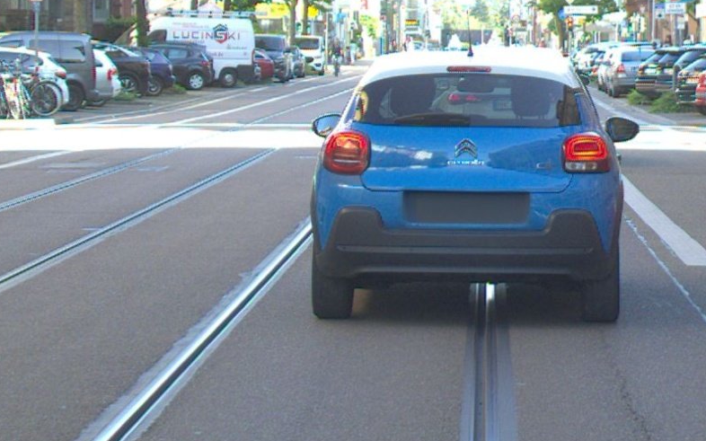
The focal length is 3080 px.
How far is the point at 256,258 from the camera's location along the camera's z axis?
2165 centimetres

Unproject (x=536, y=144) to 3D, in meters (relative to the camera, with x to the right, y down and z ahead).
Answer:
(0.96, -0.39, 16.07)

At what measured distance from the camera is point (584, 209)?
52.6 ft

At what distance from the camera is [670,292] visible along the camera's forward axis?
1913 cm

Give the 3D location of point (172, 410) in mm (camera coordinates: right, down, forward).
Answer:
(-762, 794, 13147)

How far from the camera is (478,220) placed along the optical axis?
52.4 feet

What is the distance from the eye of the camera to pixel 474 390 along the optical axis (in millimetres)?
13603

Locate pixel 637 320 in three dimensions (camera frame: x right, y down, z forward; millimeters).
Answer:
(1523, 532, 16496)

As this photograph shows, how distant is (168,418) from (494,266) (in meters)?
3.67

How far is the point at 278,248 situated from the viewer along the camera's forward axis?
22.5 metres

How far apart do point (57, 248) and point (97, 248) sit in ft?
0.98

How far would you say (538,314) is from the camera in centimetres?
1731

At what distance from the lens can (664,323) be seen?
55.2ft

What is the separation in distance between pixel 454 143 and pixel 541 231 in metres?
0.65

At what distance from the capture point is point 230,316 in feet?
56.4
